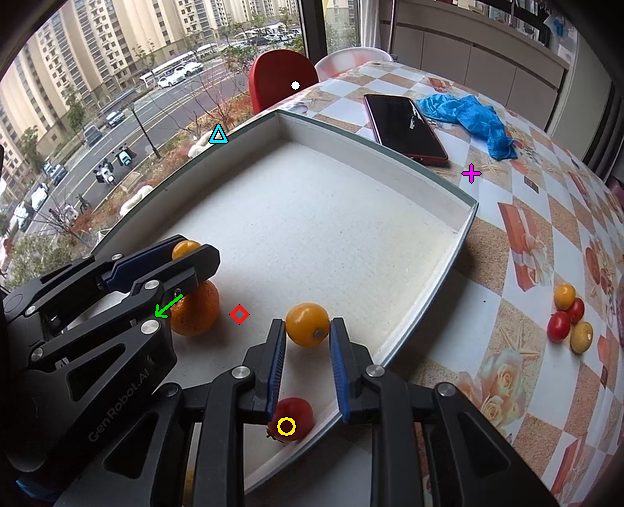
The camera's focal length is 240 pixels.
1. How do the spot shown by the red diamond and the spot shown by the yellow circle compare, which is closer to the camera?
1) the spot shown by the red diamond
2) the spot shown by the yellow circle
2) the spot shown by the yellow circle
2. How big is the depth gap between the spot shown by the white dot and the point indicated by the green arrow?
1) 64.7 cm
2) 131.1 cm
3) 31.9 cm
1) 64.7 cm
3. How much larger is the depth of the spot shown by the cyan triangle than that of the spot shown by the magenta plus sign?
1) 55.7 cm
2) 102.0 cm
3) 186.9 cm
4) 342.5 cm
1) 55.7 cm
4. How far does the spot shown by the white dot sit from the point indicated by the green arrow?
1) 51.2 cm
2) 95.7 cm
2) 95.7 cm
